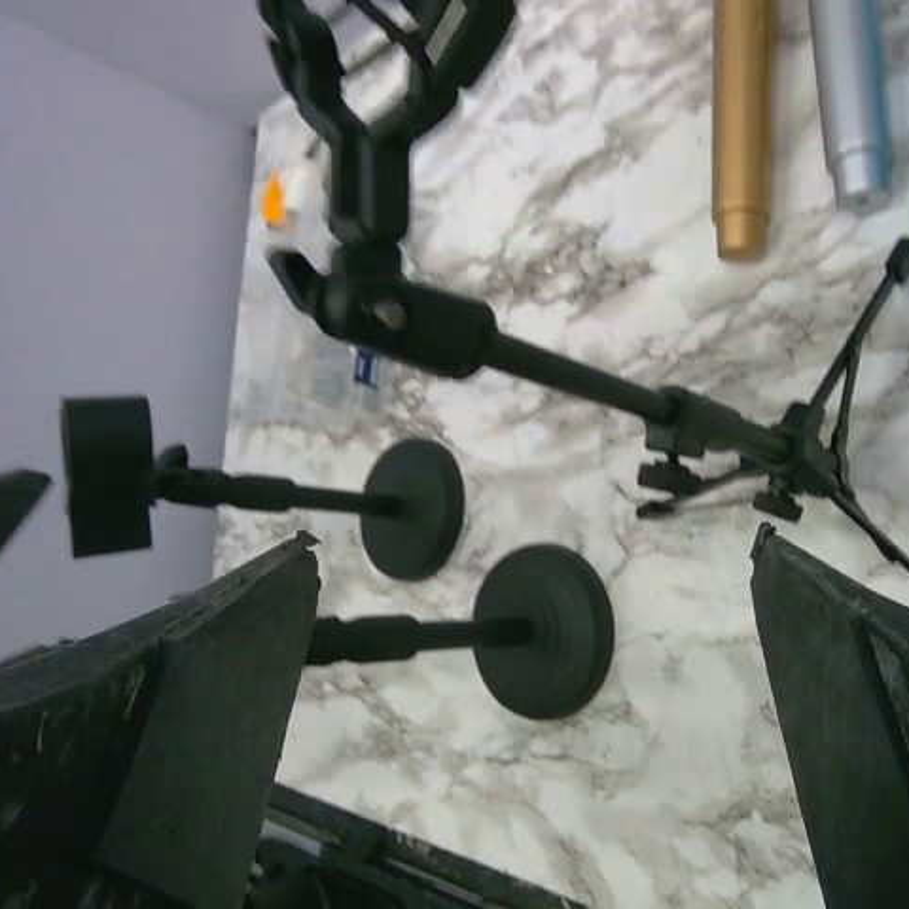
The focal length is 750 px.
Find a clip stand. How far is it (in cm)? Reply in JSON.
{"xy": [409, 506], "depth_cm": 55.4}
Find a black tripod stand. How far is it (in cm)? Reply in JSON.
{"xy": [442, 332], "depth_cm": 16.5}
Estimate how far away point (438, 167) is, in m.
0.617
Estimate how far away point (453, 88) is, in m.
0.131
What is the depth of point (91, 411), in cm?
37.9
